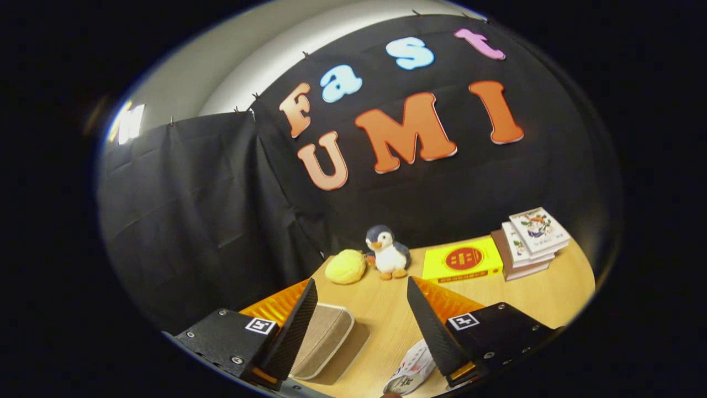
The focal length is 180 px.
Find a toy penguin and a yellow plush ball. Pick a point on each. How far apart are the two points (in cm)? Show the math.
Toy penguin: at (388, 252), depth ≈ 60.9 cm
Yellow plush ball: at (346, 266), depth ≈ 63.0 cm
Gap across the image ≈ 16.6 cm
Depth gap = 63.0 - 60.9 = 2.1 cm
Total distance = sqrt(gap across the image^2 + depth gap^2) = sqrt(16.6^2 + 2.1^2) = 16.7 cm
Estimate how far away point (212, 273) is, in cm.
65.2
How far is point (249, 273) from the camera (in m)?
0.832
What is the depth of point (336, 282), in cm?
64.3
